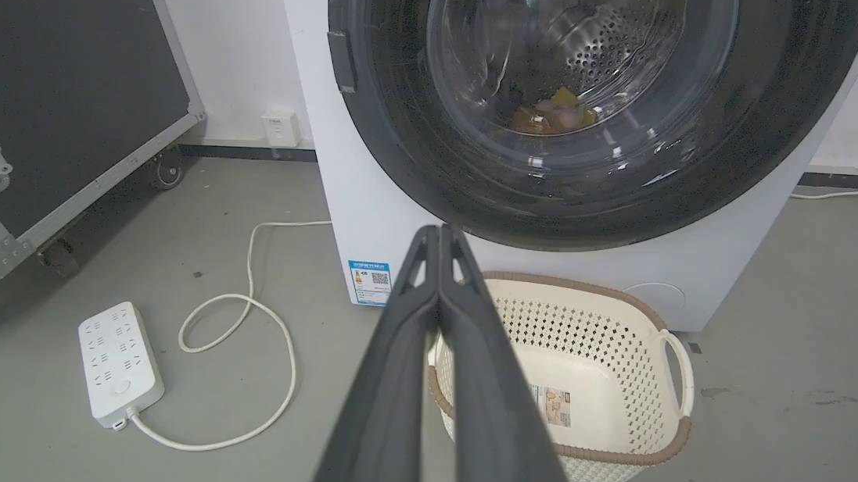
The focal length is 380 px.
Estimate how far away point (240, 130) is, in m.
1.173
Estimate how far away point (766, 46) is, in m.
0.344
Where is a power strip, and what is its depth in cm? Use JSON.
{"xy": [124, 384], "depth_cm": 58.5}
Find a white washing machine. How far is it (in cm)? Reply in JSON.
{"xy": [576, 91], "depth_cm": 45.8}
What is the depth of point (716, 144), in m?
0.399
